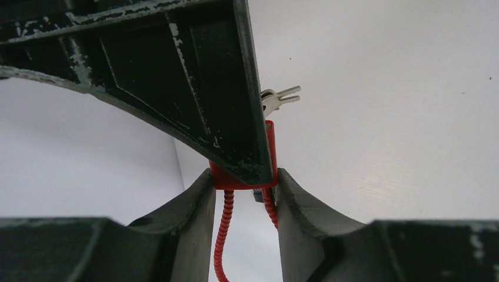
Quick one: lateral offset from the jaws to the small red lock in millimetres? No need to be exact. Reply in plain English. Answer: The TCP must translate sideways to align with the small red lock, by 10 mm to the left.
How far away from the viewer does the small red lock sit in millimetres? No need to be exact. Reply in plain English. Answer: From the viewpoint of this photo, the small red lock is 125 mm away.
